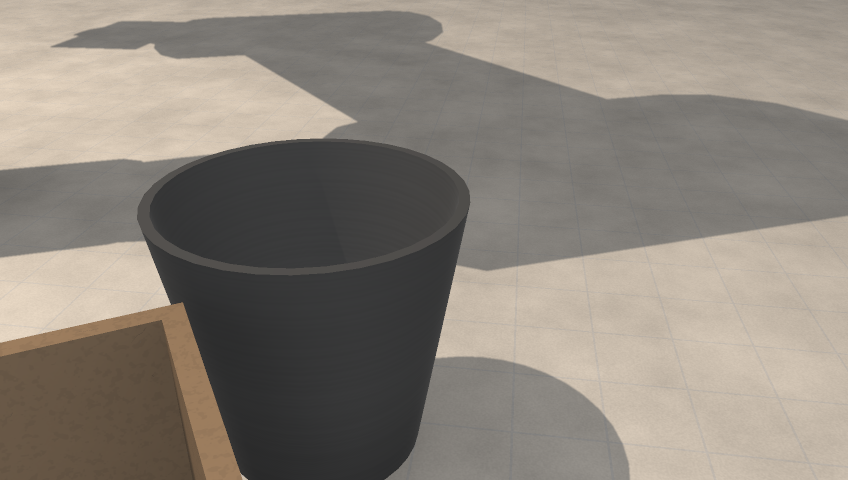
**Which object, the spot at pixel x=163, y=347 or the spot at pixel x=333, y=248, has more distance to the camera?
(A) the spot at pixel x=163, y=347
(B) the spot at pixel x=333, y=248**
B

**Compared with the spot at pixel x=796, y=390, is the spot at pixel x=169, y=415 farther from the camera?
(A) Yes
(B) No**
B

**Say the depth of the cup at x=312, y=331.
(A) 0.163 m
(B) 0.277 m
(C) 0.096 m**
A

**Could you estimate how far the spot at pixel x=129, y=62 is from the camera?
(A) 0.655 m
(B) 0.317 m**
A

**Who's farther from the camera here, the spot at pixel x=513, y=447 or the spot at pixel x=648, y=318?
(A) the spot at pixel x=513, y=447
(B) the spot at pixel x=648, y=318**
B

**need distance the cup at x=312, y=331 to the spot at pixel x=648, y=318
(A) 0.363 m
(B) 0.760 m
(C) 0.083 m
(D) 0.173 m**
D

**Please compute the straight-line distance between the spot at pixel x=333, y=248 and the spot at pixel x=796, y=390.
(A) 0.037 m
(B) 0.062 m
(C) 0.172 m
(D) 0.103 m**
C

